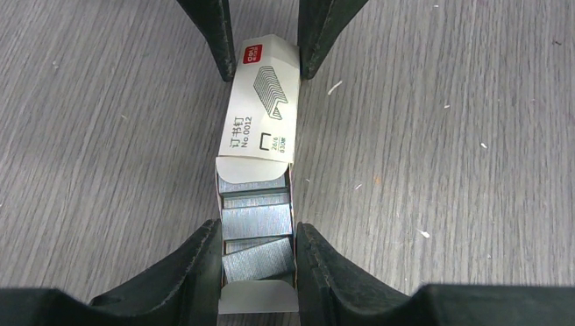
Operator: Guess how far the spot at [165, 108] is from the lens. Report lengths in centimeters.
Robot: About 17.4 centimetres from the camera.
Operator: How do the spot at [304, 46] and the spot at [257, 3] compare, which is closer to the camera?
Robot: The spot at [304, 46] is nearer.
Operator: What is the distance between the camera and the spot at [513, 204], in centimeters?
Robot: The spot at [513, 204] sits about 16.2 centimetres away.
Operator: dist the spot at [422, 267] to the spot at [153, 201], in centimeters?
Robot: The distance is about 11.4 centimetres.
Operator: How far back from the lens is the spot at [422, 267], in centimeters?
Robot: 15.2 centimetres from the camera.
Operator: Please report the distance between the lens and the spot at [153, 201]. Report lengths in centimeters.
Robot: Roughly 15.8 centimetres from the viewpoint.
